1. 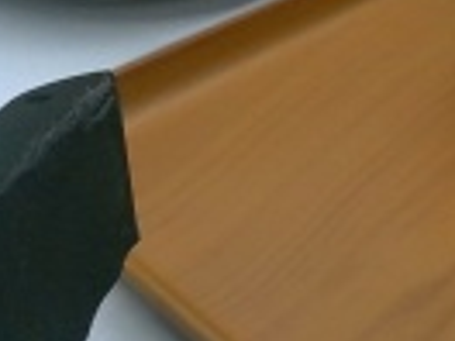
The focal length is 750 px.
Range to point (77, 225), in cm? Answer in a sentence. I'd say 8.3 centimeters.
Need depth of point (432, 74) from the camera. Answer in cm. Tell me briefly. Around 23.2 centimeters.
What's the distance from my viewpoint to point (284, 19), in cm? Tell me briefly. Approximately 24.7 centimeters.
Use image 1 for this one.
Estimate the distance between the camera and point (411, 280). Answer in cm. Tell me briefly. 16.7 centimeters from the camera.
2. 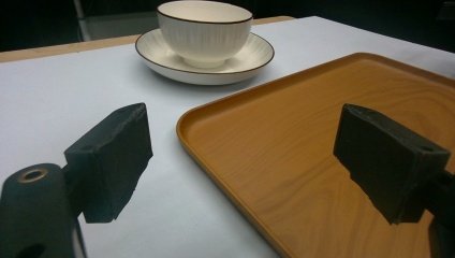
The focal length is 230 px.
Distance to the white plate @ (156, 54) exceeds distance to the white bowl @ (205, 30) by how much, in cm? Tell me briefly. Close to 7.9 centimeters.
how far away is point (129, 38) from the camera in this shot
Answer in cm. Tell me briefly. Roughly 45.5 centimeters from the viewpoint.
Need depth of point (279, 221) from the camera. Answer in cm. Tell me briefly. Close to 14.3 centimeters.
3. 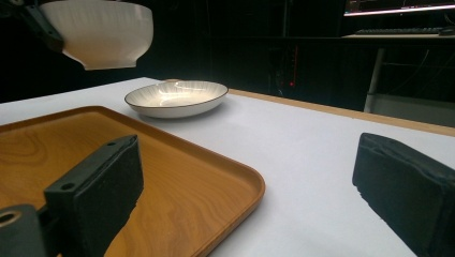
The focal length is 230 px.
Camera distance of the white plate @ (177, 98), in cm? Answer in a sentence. The camera is 46.7 centimeters from the white plate @ (177, 98).
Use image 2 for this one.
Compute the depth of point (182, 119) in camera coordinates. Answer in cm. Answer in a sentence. It's 20.4 centimeters away.
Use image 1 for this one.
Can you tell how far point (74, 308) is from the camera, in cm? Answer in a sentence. That's 8.3 centimeters.
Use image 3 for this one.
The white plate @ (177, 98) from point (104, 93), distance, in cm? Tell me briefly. Looks like 19.4 centimeters.
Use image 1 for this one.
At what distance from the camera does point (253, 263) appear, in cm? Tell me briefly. About 17.3 centimeters from the camera.
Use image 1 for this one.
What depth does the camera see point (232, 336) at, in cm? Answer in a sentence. It's 15.8 centimeters away.
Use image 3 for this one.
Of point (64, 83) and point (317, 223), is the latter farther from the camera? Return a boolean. False
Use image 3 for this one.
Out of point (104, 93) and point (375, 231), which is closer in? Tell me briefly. Point (375, 231), by the look of it.
